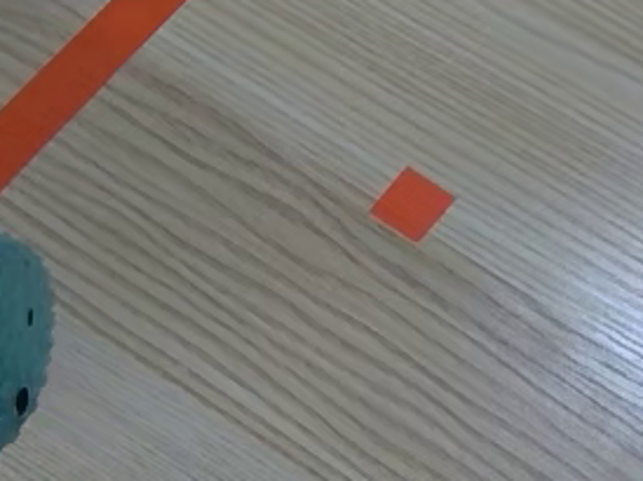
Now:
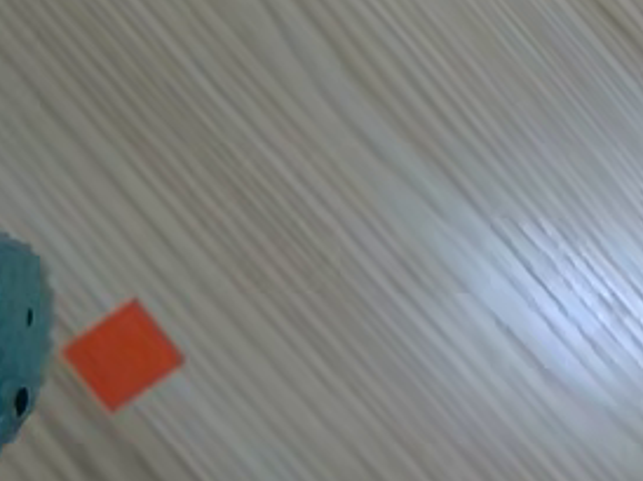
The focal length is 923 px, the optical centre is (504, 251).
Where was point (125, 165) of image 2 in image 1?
[370, 85]
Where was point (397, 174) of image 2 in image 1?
[557, 45]
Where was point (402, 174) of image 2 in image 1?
[560, 44]
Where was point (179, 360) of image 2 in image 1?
[450, 200]
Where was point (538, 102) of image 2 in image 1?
out of view
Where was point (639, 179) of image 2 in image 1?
out of view
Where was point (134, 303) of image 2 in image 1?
[407, 171]
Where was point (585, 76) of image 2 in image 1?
out of view
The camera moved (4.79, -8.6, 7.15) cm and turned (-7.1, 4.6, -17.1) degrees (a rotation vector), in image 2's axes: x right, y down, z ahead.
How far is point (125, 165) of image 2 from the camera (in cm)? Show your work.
In image 1: (370, 85)
Lens distortion: small
Corrected for the turn = (370, 85) rotated by (7.1, -4.6, 17.1) degrees = (364, -83)
Shift in y = -83 - 165 = -248 px
Pixels from centre = -83 - 251 = -334 px
Depth = (focal length × move down - pixels from centre × move ahead) / shift = (923 × (-8.6) - (-334) × 7.15) / (-248) = (-7937.8 - (-2388.1)) / (-248) = -5549.7 / (-248) = 22.4 cm
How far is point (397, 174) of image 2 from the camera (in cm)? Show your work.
In image 1: (557, 45)
Lens distortion: small
Corrected for the turn = (557, 45) rotated by (7.1, -4.6, 17.1) degrees = (562, -62)
Shift in y = -62 - 174 = -236 px
Pixels from centre = -62 - 251 = -313 px
Depth = (focal length × move down - pixels from centre × move ahead) / shift = (923 × (-8.6) - (-313) × 7.15) / (-236) = (-7937.8 - (-2237.95)) / (-236) = -5699.85 / (-236) = 24.2 cm
